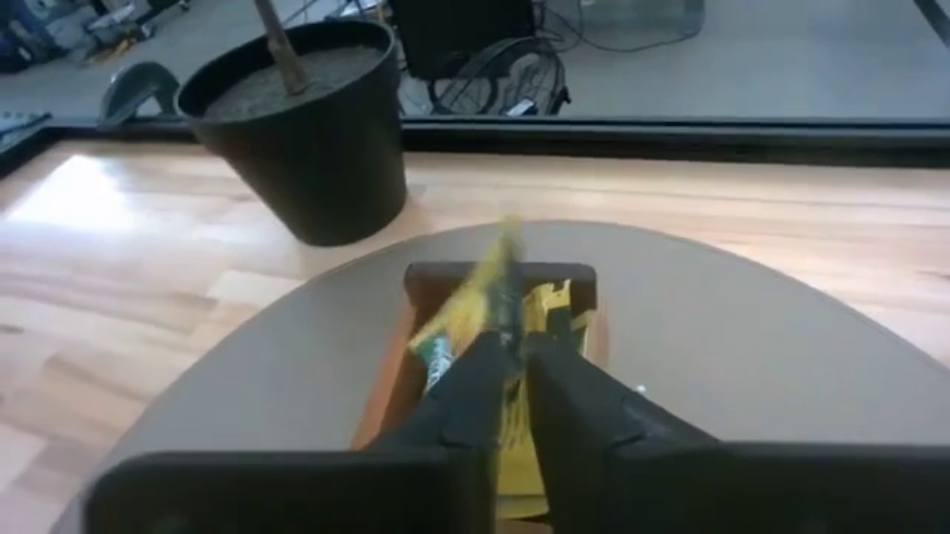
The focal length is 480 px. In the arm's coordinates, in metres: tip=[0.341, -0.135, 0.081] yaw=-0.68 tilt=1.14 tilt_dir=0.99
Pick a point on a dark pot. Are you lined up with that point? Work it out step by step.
Dark pot: at (305, 126)
Spot straight below the gripper: (552, 500)
Error right in the image ≈ -0.092 m
Error up in the image ≈ 0.142 m
Image right, in the arm's axes = (cos(yaw), sin(yaw)) = (cos(-0.68), sin(-0.68)) = (0.778, -0.629)
Image up, in the arm's axes = (-sin(yaw), cos(yaw)) = (0.629, 0.778)
Move = error right * image right + error up * image up = -0.092 * (0.778, -0.629) + 0.142 * (0.629, 0.778) = (0.018, 0.168) m
Goal = tip + move = (0.341, -0.135) + (0.018, 0.168) = (0.359, 0.033) m
Distance to move = sqrt(0.018^2 + 0.168^2) = 0.169 m
Lined up (within 0.02 m)? 0.169 >= 0.02, so no
